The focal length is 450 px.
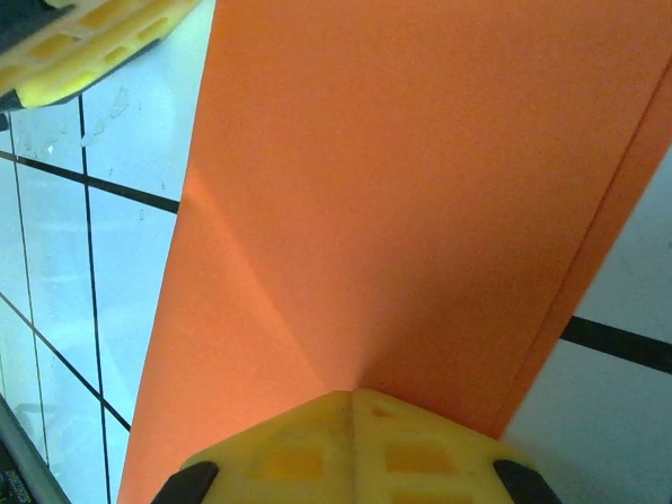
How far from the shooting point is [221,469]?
63 millimetres

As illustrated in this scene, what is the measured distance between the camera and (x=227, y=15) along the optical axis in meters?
0.105

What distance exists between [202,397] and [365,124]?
0.330ft

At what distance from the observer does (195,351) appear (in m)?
0.138

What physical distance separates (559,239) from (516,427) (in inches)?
1.25

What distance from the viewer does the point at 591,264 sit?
2.40 inches

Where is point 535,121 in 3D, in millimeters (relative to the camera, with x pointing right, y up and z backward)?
(29, 19, -63)

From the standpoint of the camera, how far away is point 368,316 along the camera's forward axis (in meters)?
0.090

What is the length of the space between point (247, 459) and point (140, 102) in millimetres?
118

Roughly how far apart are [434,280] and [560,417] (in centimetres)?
2.9

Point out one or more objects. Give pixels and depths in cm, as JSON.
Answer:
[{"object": "paper", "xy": [410, 179], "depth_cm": 7.8}]

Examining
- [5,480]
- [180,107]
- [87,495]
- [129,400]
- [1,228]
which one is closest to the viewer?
[180,107]

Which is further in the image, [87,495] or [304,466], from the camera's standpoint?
[87,495]

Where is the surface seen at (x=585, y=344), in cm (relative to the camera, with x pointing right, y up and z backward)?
(3.6, -1.3, -6.3)

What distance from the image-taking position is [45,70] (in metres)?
0.088

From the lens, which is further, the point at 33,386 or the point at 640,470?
the point at 33,386

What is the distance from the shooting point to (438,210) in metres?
0.076

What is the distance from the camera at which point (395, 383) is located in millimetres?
87
